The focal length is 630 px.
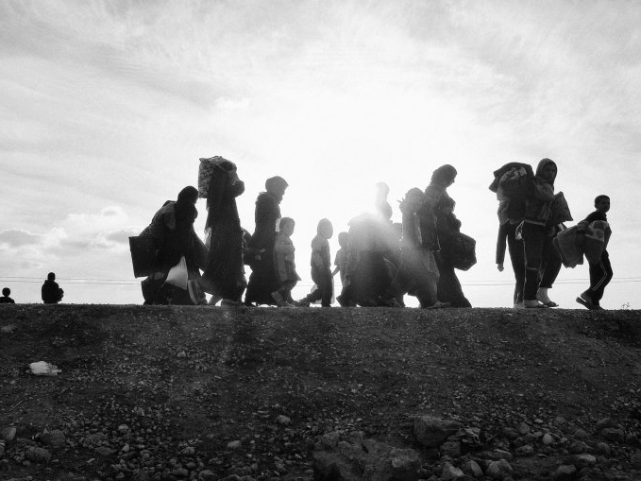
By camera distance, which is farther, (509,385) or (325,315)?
(325,315)

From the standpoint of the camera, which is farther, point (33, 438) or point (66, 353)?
point (66, 353)

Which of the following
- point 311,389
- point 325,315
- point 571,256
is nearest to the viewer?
point 311,389

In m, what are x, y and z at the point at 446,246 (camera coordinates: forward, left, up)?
(9.66, -1.93, -0.09)

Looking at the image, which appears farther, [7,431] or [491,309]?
[491,309]

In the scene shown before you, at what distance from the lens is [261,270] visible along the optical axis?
943 centimetres

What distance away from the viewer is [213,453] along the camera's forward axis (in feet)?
16.2

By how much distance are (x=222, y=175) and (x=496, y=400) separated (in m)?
4.91

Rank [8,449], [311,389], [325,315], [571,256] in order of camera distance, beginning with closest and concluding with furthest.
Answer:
[8,449], [311,389], [325,315], [571,256]

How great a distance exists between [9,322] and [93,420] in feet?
7.21

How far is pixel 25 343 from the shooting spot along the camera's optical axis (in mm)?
6345

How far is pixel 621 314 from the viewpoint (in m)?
8.20

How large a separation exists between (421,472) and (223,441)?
1599 mm

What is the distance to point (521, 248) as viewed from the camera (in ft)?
31.2

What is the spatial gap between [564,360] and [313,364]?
8.85ft

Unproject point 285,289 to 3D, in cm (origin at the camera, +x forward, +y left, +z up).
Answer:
(961, 54, -75)

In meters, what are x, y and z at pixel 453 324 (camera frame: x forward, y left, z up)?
(7.39, -1.57, -0.99)

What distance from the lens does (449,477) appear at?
4584mm

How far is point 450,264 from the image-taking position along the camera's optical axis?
971 centimetres

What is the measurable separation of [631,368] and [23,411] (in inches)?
236

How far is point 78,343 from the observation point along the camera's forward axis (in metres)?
6.40

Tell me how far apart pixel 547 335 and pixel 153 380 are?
4.42 meters

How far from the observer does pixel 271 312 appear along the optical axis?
24.6 ft
